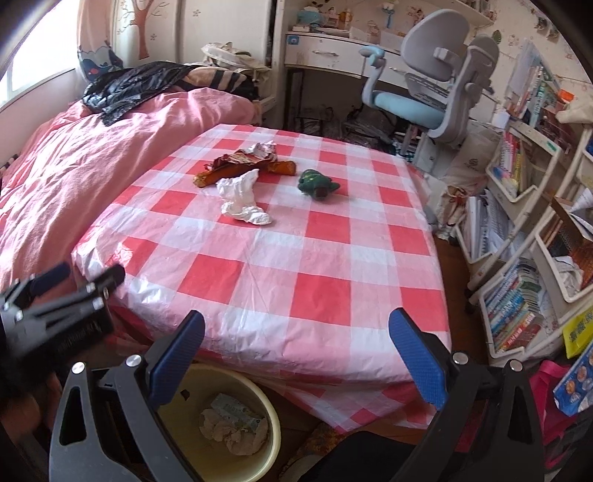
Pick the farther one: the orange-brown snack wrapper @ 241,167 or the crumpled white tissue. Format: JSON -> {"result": "orange-brown snack wrapper"}
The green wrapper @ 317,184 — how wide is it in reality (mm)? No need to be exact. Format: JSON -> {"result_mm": 56}
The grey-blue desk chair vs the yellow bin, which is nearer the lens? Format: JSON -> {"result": "yellow bin"}
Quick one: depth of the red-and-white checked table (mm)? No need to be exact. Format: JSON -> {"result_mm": 239}
